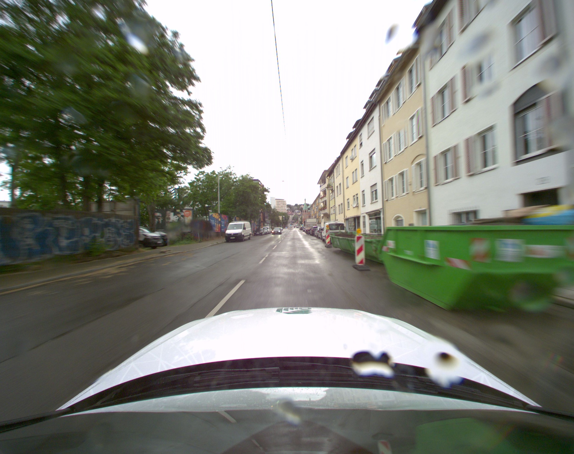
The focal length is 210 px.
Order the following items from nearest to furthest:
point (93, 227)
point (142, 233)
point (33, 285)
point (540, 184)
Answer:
point (33, 285)
point (540, 184)
point (93, 227)
point (142, 233)

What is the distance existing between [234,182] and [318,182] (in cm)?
2650

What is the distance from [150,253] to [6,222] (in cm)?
535

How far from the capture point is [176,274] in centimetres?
681

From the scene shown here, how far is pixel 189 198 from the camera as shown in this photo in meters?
47.2

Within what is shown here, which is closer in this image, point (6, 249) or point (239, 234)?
point (6, 249)

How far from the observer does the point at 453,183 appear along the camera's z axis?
34.9 ft

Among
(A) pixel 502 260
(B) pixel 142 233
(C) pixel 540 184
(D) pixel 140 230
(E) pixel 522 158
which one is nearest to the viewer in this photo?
(A) pixel 502 260

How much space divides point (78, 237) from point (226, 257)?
708cm

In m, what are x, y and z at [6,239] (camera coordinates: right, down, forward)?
(-10.33, 0.48, 7.81)

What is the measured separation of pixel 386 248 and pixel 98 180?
13.9 meters

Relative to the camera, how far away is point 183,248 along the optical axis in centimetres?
1682

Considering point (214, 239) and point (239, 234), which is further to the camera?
point (214, 239)

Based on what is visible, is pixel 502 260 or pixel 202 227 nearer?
pixel 502 260

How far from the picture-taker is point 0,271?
756 centimetres

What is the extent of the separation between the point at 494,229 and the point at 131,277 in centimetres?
858

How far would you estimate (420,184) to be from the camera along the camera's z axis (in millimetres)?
13697

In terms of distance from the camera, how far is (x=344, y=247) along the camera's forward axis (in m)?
12.1

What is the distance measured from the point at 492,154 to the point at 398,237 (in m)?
7.30

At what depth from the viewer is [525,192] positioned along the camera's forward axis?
7.43 metres

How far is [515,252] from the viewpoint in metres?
3.30

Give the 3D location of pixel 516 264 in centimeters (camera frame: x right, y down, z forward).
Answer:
(352, 60, 335)

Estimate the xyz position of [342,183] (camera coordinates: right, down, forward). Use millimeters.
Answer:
(7883, -6397, 32741)
